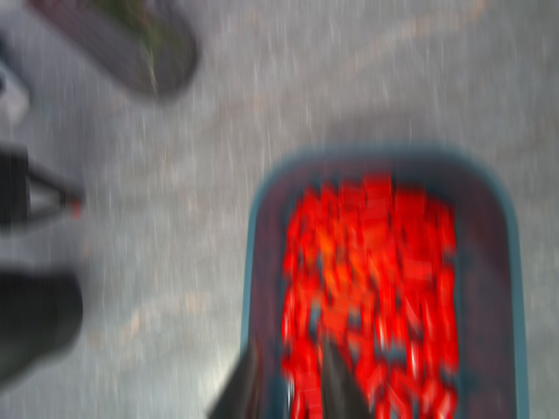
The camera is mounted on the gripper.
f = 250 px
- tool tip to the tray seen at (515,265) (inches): 5
